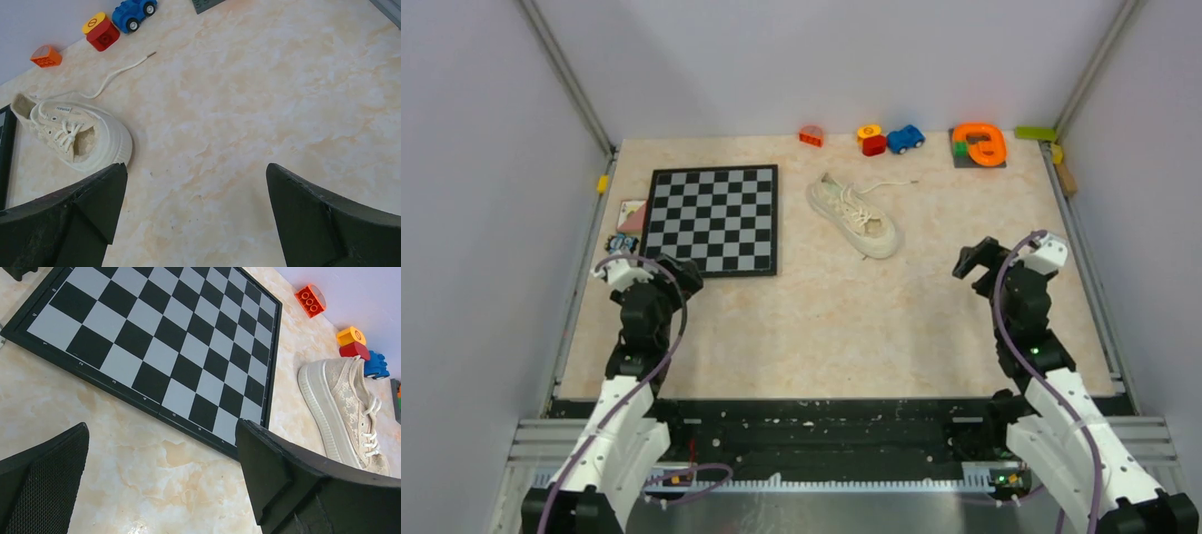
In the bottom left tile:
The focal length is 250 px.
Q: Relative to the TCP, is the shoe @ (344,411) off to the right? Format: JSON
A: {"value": true}
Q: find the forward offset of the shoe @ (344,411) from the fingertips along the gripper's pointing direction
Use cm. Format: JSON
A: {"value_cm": 15.5}
